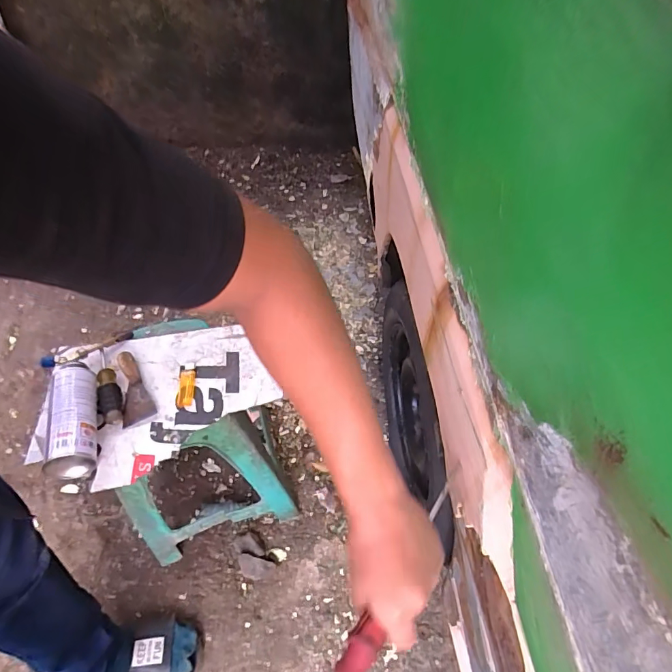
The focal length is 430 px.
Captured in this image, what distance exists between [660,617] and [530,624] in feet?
0.636

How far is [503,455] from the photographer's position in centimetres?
36.4

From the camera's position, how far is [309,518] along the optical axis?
3.364 ft

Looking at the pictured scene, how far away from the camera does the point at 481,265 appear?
0.521m

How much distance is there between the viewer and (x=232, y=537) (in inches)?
39.57

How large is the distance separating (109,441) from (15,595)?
0.716 feet

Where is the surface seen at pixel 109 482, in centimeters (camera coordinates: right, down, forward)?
(-32.5, 21.1, 61.5)

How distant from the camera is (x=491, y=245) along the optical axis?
1.639ft

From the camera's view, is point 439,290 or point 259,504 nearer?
point 439,290

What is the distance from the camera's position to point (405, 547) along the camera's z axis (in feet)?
1.128

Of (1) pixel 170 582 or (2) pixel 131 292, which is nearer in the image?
(2) pixel 131 292

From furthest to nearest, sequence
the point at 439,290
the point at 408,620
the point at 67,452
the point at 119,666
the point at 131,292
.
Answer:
the point at 119,666, the point at 67,452, the point at 439,290, the point at 408,620, the point at 131,292

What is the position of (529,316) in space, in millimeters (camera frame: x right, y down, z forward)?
(231, -23, 510)

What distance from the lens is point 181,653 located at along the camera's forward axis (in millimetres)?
835

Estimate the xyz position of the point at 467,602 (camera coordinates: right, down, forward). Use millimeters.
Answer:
(169, 344, 553)

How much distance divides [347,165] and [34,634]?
5.864ft

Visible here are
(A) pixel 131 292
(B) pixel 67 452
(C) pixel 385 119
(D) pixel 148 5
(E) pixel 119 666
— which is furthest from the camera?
(D) pixel 148 5

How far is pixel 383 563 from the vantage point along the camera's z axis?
1.119 ft

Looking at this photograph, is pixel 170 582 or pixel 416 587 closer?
pixel 416 587

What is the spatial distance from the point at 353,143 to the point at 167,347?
139.2 centimetres

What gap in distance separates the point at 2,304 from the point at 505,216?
1405mm

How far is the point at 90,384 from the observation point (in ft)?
2.232

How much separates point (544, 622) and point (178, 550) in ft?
2.881
